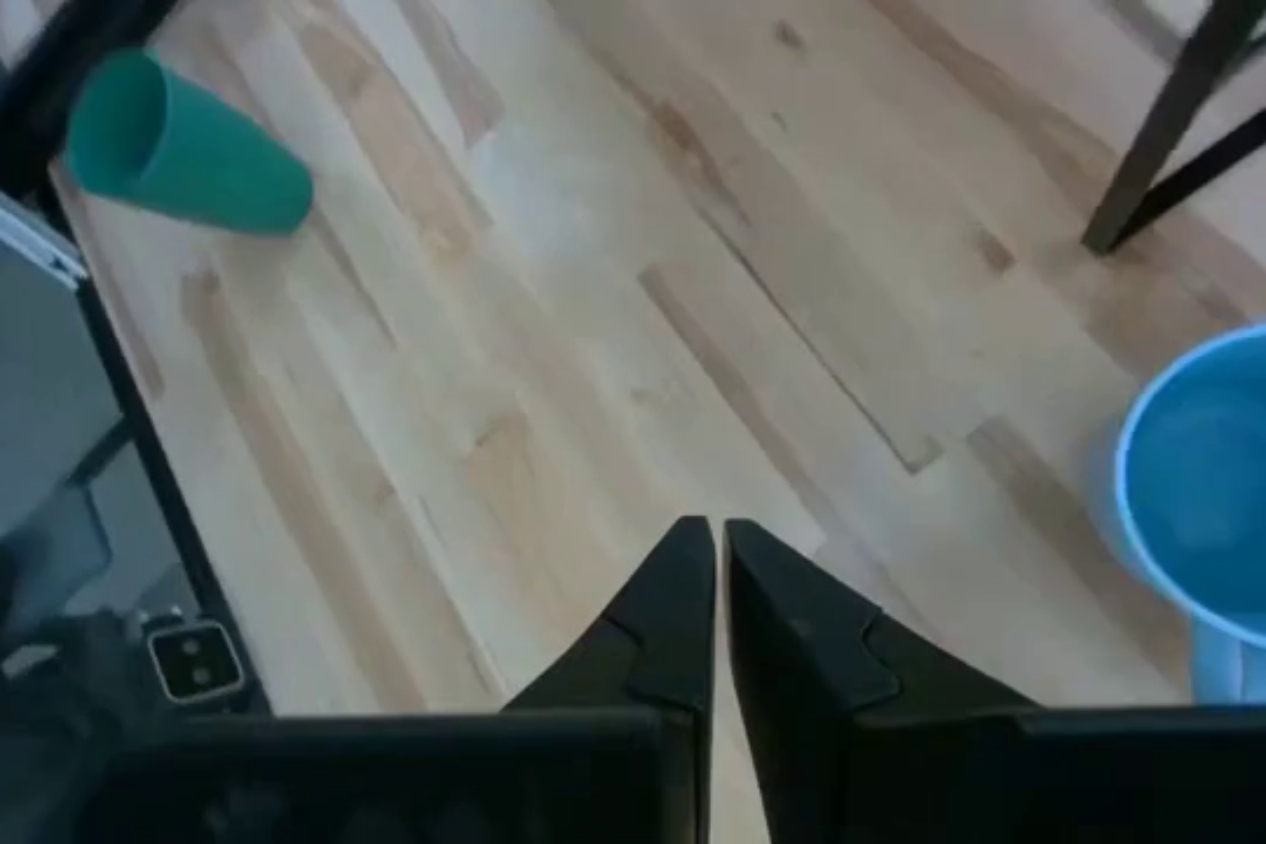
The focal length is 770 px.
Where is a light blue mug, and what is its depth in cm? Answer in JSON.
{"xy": [1257, 458], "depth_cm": 26.8}
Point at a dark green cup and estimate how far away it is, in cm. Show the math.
Location: (167, 153)
Opposite edges: (157, 213), (222, 104)
Span in the image = √((222 − 157)² + (213 − 104)²) = 127 px
Real span ≈ 6.7 cm
Depth = focal length × real span ÷ span in the image = 770 × 6.7 ÷ 127 = 40.6 cm
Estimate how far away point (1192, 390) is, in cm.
26.8
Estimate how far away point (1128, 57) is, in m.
0.302
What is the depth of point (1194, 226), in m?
0.286
